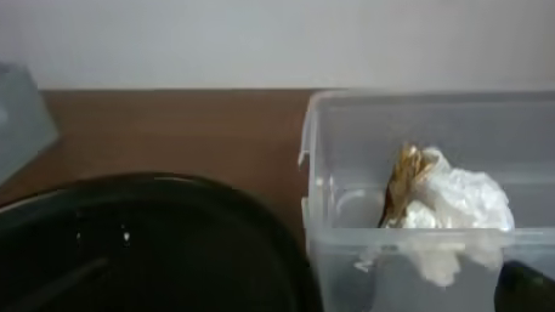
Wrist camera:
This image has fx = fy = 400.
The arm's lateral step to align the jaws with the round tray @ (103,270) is 4.5 cm left.
